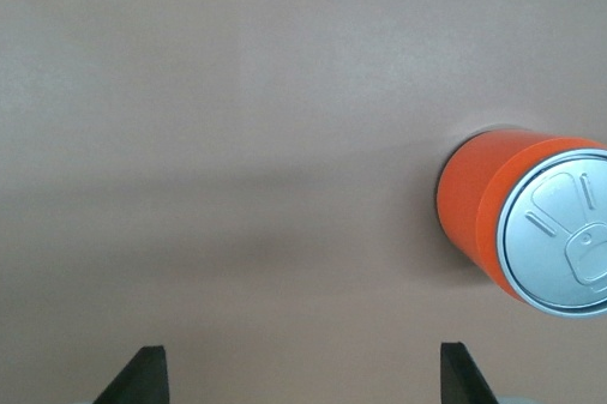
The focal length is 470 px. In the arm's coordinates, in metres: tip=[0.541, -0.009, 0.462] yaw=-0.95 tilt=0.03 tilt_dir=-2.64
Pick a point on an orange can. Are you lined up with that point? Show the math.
Orange can: at (560, 216)
Going straight down, the gripper lands at: (325, 176)
Error right in the picture ≈ 0.223 m
Error up in the picture ≈ -0.015 m
Picture right, in the arm's axes = (cos(yaw), sin(yaw)) = (cos(-0.95), sin(-0.95)) = (0.582, -0.813)
Picture up, in the arm's axes = (-sin(yaw), cos(yaw)) = (0.813, 0.582)
Move = error right · picture right + error up · picture up = 0.223 · (0.582, -0.813) + (-0.015) · (0.813, 0.582) = (0.118, -0.190) m
New position = tip + move = (0.541, -0.009) + (0.118, -0.190) = (0.659, -0.199) m
Distance to move = √(0.118² + (-0.190)²) = 0.224 m
Lined up (within 0.02 m)? 0.224 ≥ 0.02, so no
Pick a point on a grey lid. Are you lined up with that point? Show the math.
Grey lid: at (584, 221)
Going straight down, the gripper lands at: (325, 176)
Error right in the picture ≈ 0.246 m
Error up in the picture ≈ -0.019 m
Picture right, in the arm's axes = (cos(yaw), sin(yaw)) = (cos(-0.95), sin(-0.95)) = (0.582, -0.813)
Picture up, in the arm's axes = (-sin(yaw), cos(yaw)) = (0.813, 0.582)
Move = error right · picture right + error up · picture up = 0.246 · (0.582, -0.813) + (-0.019) · (0.813, 0.582) = (0.128, -0.211) m
New position = tip + move = (0.541, -0.009) + (0.128, -0.211) = (0.669, -0.220) m
Distance to move = √(0.128² + (-0.211)²) = 0.247 m
Lined up (within 0.02 m)? 0.247 ≥ 0.02, so no
